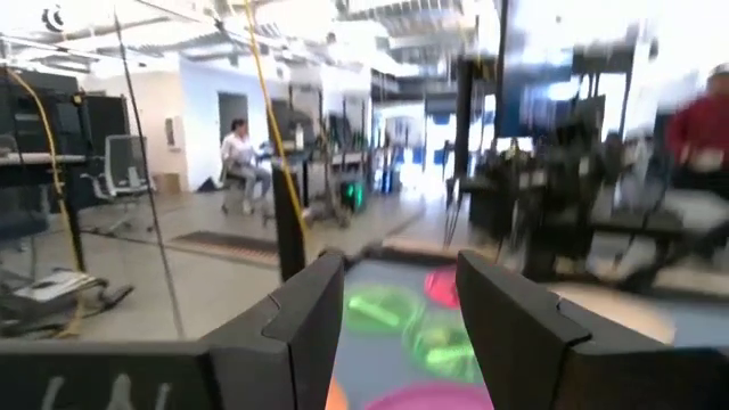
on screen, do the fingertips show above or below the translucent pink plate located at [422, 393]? Above.
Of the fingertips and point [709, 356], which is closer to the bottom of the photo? Point [709, 356].
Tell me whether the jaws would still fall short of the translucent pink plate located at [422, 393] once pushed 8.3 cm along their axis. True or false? True
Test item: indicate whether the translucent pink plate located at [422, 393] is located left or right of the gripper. Right.
